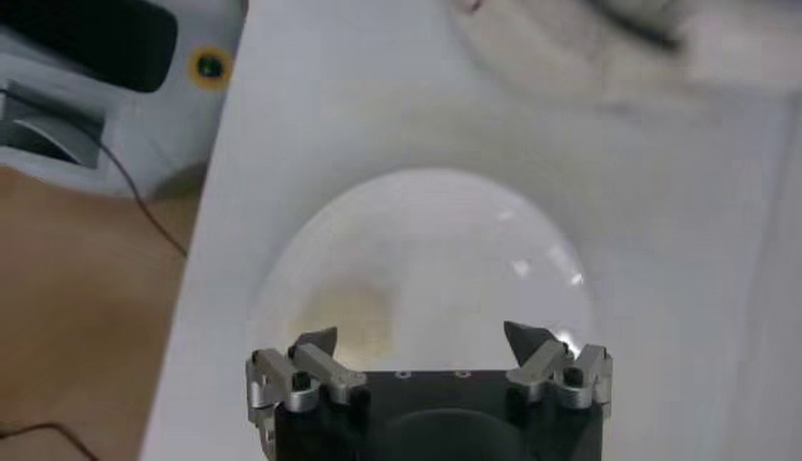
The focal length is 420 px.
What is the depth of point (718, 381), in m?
0.444
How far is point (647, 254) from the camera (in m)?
0.429
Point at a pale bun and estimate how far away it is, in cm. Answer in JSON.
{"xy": [343, 311], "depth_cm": 37.0}
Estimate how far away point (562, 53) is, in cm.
31.2
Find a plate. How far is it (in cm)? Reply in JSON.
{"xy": [426, 252], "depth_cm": 38.3}
